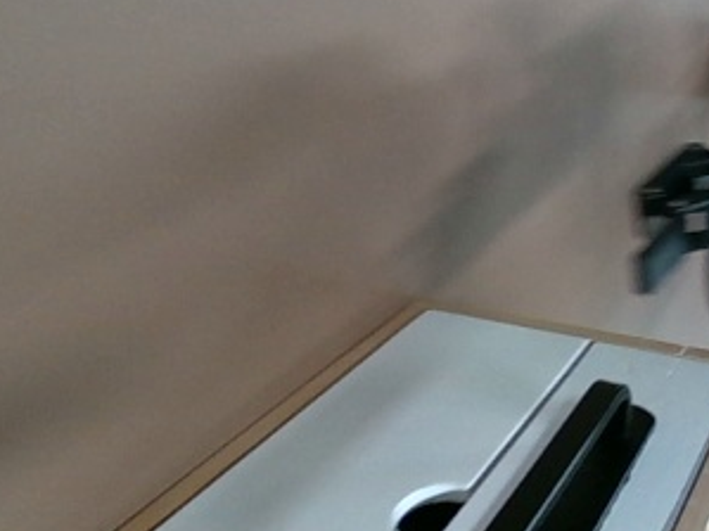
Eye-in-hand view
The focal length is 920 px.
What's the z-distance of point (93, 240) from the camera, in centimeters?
Estimated at 35.2 cm.
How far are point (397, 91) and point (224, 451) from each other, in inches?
I'd say 8.4 in.
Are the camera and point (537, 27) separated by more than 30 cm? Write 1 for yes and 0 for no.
1
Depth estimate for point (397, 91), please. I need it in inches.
20.1 in.
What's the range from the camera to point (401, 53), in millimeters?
Close to 509 mm.
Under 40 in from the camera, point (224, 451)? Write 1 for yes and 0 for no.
1
